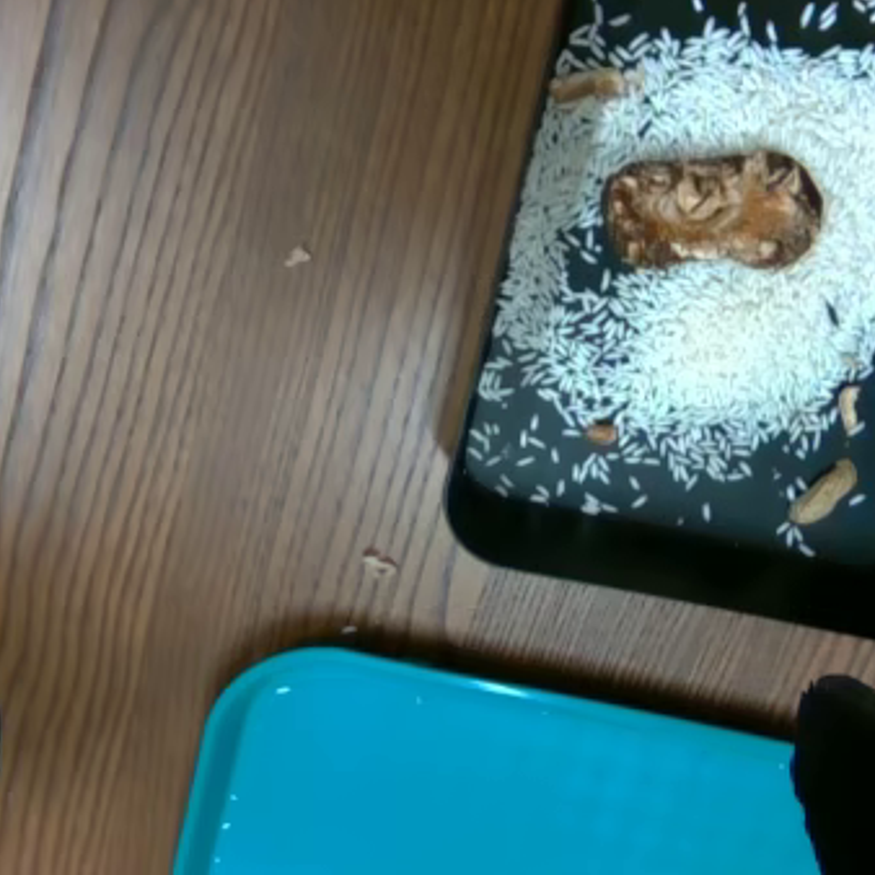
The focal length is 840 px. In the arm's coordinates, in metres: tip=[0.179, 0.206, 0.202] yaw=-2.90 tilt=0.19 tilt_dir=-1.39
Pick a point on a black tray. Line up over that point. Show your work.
Black tray: pixel (682, 537)
Going straight down, the gripper lands at: (391, 354)
Gap right in the picture ≈ 0.108 m
Gap up in the picture ≈ -0.067 m
Picture right, in the arm's axes = (cos(yaw), sin(yaw)) = (cos(-2.90), sin(-2.90)) = (-0.971, -0.239)
Picture up, in the arm's axes = (-sin(yaw), cos(yaw)) = (0.239, -0.971)
Move = gap right * picture right + gap up * picture up = 0.108 * (-0.971, -0.239) + (-0.067) * (0.239, -0.971) = (-0.121, 0.039) m
New position = tip + move = (0.179, 0.206) + (-0.121, 0.039) = (0.058, 0.245) m
Distance to move = sqrt((-0.121)^2 + 0.039^2) = 0.127 m
Lined up before moving (within 0.02 m)? 0.127 >= 0.02, so no
